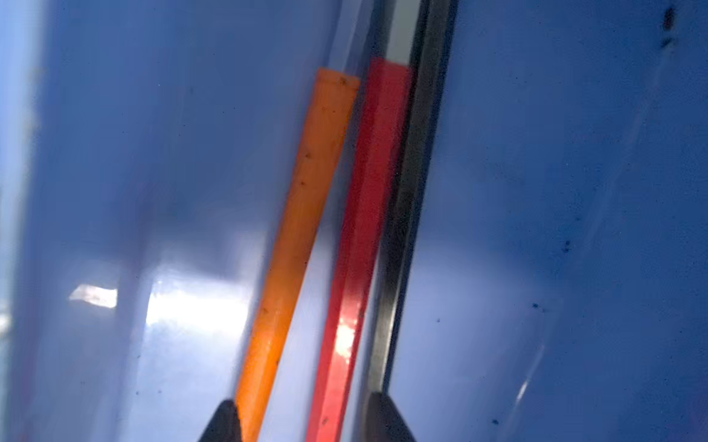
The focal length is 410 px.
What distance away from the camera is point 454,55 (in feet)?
0.379

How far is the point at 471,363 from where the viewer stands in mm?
153

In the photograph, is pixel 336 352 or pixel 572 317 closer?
pixel 336 352

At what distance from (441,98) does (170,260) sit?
8.9cm

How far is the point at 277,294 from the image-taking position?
0.118m

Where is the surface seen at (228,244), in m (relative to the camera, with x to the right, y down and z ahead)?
(-0.037, 0.006, 0.114)

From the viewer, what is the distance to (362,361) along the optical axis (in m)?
0.138

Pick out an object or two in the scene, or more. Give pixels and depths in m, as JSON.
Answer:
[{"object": "orange wrench", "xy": [296, 243], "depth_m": 0.114}]

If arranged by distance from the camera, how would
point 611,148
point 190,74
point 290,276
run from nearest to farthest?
point 190,74 → point 290,276 → point 611,148

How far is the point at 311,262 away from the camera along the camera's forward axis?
123 millimetres

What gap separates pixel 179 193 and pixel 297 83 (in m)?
0.043

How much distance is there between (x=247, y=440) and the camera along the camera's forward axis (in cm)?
13.0

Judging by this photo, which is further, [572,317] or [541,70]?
[572,317]

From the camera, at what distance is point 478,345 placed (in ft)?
0.495

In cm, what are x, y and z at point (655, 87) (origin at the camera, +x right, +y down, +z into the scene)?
(8.9, -3.8, 13.6)

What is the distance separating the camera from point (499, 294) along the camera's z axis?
0.146 metres

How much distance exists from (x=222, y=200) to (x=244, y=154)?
0.014 m

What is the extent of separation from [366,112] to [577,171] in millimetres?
74
